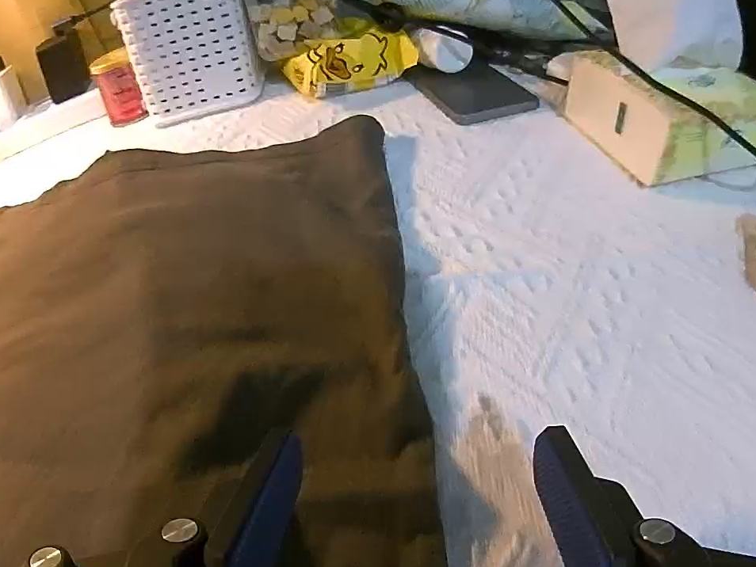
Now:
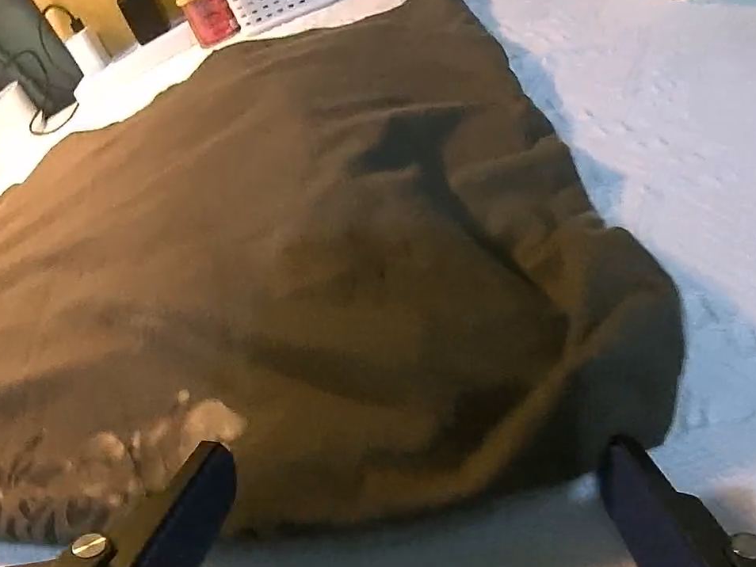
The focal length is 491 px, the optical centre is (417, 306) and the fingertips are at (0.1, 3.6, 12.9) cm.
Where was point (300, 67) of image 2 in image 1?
[169, 233]
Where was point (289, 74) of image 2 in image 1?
[156, 240]
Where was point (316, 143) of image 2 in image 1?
[154, 386]
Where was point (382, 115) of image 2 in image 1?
[233, 362]
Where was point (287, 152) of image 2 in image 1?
[125, 391]
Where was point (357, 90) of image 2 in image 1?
[217, 302]
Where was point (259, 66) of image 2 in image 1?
[132, 211]
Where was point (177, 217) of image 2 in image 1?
[20, 418]
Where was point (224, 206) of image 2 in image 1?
[60, 433]
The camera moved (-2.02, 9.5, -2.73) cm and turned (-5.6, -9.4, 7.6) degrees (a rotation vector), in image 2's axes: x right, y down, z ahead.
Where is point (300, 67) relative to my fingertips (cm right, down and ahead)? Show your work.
Same point in image 1: (169, 233)
Lens distortion: too large to triangulate
Depth by eye: about 25.4 cm
Right of the camera: about -6.8 cm
Down from the camera: about -13.8 cm
Offset = (right, down, depth) - fingertips = (-6.8, -13.8, 25.4) - (0.1, 3.6, 12.9) = (-6.9, -17.4, 12.5) cm
Between the fingers? no
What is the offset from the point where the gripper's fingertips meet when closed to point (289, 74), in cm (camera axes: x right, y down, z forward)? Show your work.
Same point in image 1: (156, 240)
Lens distortion: too large to triangulate
Depth by eye: about 25.2 cm
Right of the camera: about -7.3 cm
Down from the camera: about -13.3 cm
Offset = (right, down, depth) - fingertips = (-7.3, -13.3, 25.2) - (0.1, 3.6, 12.9) = (-7.4, -16.9, 12.3) cm
Between the fingers? no
